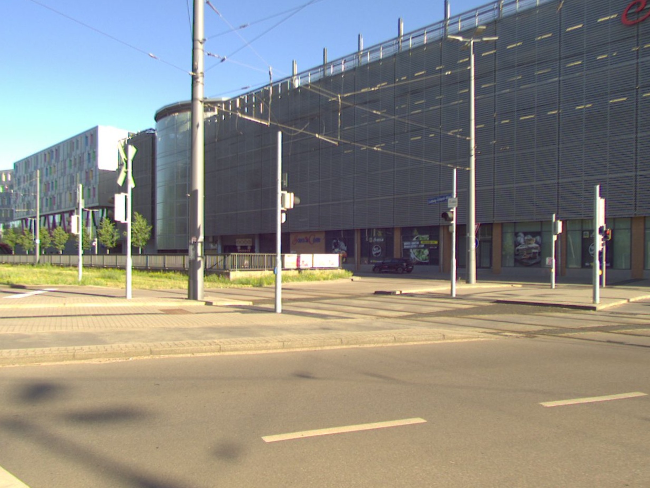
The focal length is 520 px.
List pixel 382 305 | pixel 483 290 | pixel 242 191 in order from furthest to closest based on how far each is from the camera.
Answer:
pixel 242 191, pixel 483 290, pixel 382 305

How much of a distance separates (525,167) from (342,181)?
2043 centimetres

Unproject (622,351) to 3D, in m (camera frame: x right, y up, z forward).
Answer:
(4.19, -1.48, 7.62)

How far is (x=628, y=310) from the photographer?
44.5 ft

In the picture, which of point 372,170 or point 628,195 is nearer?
point 628,195

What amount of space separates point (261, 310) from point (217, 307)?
950mm

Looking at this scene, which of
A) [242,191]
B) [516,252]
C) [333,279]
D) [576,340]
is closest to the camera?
[576,340]

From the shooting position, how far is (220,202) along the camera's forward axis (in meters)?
77.7

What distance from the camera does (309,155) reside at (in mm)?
67932

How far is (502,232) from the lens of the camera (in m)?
46.7

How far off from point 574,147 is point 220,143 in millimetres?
50339

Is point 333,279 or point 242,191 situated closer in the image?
point 333,279

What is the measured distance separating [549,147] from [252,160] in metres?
40.1

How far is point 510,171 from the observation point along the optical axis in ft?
150

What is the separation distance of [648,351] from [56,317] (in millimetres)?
9024

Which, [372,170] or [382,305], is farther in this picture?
[372,170]

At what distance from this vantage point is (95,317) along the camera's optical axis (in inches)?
339

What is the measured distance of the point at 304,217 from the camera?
64.1 meters

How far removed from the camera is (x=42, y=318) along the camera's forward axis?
8335 millimetres

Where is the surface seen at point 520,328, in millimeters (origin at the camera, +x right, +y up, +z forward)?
(3456, -1454, 9496)

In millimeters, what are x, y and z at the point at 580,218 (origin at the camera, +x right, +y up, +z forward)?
(20004, 1954, 42507)

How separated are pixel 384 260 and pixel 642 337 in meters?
41.2

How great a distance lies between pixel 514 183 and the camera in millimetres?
45533
